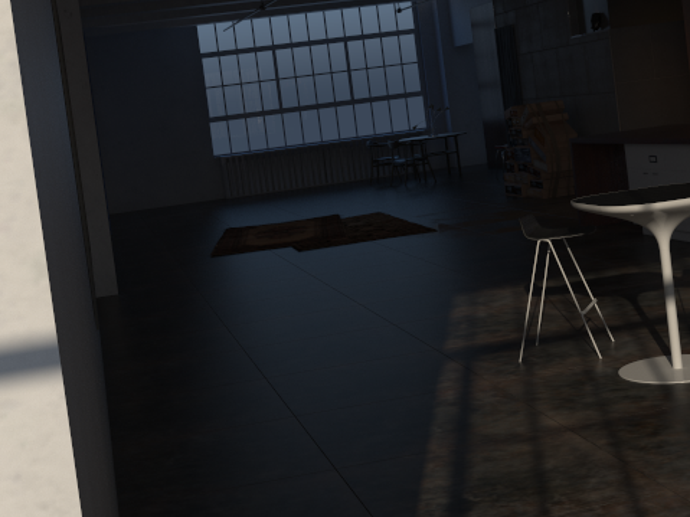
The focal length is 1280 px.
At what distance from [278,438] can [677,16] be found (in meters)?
11.9

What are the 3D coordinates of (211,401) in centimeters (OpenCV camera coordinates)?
(-78, 83, 752)

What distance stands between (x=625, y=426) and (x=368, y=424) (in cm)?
133

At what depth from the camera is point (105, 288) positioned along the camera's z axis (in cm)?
1290

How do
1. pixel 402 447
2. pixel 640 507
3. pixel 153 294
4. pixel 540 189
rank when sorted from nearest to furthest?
1. pixel 640 507
2. pixel 402 447
3. pixel 153 294
4. pixel 540 189

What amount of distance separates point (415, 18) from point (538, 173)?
10.1 m

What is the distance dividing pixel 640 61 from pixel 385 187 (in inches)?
301

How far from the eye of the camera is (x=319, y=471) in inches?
229

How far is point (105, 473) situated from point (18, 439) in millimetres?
2173

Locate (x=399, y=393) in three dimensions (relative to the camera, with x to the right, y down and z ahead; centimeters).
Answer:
(30, 74, 710)

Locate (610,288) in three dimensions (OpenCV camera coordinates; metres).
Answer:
(1.99, 0.22, 9.60)

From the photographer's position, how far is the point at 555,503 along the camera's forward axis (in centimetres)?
498

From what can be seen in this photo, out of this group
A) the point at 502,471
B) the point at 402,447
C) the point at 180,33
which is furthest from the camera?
the point at 180,33

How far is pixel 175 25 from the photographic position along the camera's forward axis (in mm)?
23975

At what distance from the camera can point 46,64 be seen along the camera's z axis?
2923mm

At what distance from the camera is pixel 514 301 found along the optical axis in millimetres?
9559

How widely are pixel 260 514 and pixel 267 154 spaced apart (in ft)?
68.6

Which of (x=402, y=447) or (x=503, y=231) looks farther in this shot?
(x=503, y=231)

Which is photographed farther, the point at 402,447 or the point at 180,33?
the point at 180,33

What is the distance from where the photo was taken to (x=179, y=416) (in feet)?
23.7

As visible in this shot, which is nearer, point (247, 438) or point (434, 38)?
point (247, 438)

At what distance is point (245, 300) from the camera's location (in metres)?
11.4

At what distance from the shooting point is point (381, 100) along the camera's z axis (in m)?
26.7
